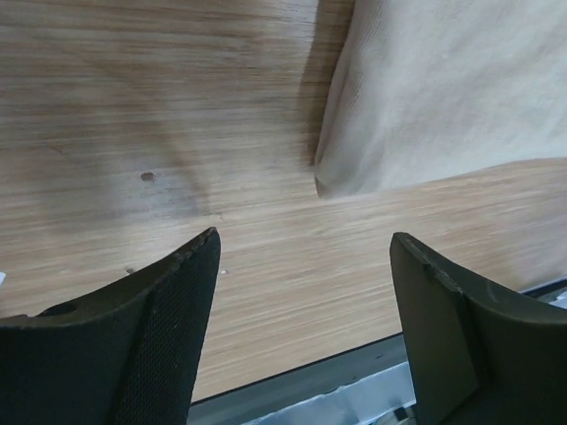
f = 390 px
**How far must I push the gripper forward so the fingertips line up with the tan cloth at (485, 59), in cm? Tell me briefly.**
About 4.4 cm along the axis.

**Relative to the gripper, how far over to the left or right is the tan cloth, in cm? Tell me briefly.**
Approximately 6.5 cm right.

